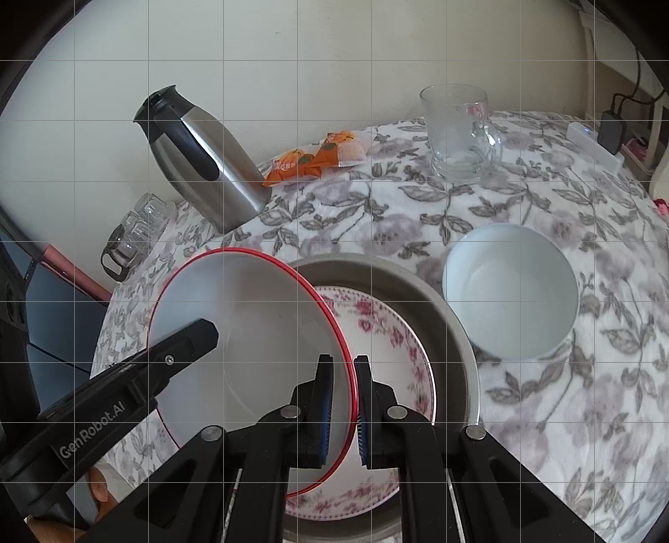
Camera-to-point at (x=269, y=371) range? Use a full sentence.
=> Relative to the camera, the point at (x=269, y=371) sits at a depth of 14.7 centimeters.
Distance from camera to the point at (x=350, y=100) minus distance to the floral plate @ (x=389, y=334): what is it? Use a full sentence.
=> How much farther the point at (x=350, y=100) is than the floral plate @ (x=389, y=334) from the camera: 20.9 centimeters.
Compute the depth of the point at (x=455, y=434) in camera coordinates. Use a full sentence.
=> The scene depth at the point at (x=455, y=434) is 6.9 centimeters.
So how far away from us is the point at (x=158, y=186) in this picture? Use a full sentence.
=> The distance between the lens and the point at (x=158, y=186) is 55.2 centimeters.
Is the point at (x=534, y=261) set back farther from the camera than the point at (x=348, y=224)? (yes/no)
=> No.
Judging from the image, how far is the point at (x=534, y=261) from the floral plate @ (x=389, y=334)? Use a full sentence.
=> Measured point to point, the point at (x=534, y=261) and the floral plate @ (x=389, y=334) are 14.0 centimeters apart.
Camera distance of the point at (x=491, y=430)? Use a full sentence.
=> From the look of it, the point at (x=491, y=430) is 15.6 centimeters from the camera.
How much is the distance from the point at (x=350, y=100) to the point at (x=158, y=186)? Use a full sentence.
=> The distance from the point at (x=350, y=100) to the point at (x=158, y=186) is 56.3 centimeters.
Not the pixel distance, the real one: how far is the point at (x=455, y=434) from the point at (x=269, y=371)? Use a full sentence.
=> The distance of the point at (x=455, y=434) from the point at (x=269, y=371) is about 11.3 centimeters.
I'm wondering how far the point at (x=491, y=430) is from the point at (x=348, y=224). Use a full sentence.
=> The point at (x=348, y=224) and the point at (x=491, y=430) sit about 26.9 centimeters from each other.
